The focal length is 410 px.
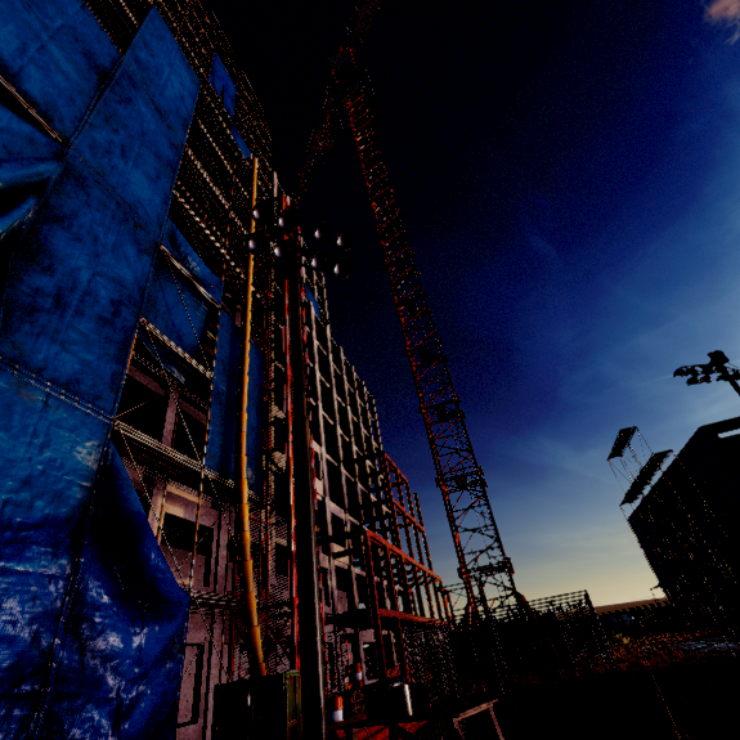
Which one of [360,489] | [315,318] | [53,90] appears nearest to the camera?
[53,90]

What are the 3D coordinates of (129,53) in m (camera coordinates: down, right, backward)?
(-14.14, -10.79, -18.22)

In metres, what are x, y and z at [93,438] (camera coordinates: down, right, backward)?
(1.77, -7.25, -10.81)

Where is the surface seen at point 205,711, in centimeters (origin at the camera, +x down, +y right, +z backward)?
(1148, -559, -1408)

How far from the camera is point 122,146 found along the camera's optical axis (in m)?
15.7

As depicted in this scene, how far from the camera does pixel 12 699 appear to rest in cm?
763

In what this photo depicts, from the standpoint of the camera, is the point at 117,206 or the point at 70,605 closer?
the point at 70,605

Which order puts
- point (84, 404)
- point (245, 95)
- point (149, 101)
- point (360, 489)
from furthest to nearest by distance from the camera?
point (245, 95), point (360, 489), point (149, 101), point (84, 404)

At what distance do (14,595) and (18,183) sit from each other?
32.3ft

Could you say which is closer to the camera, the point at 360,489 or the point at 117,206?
the point at 117,206

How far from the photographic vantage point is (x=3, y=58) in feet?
37.9

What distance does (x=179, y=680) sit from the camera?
36.6 ft

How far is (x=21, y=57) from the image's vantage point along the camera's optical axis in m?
12.2

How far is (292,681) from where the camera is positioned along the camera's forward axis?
11214 mm

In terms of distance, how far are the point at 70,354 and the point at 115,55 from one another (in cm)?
1442

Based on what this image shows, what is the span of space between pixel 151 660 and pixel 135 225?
1373 centimetres

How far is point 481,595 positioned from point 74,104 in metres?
30.6

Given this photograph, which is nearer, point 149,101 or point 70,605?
point 70,605

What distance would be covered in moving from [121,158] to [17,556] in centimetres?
1385

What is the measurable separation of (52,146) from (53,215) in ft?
8.00

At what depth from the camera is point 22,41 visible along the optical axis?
12429 millimetres

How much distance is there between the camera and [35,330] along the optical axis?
10.1m

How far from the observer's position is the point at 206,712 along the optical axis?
14.1 metres
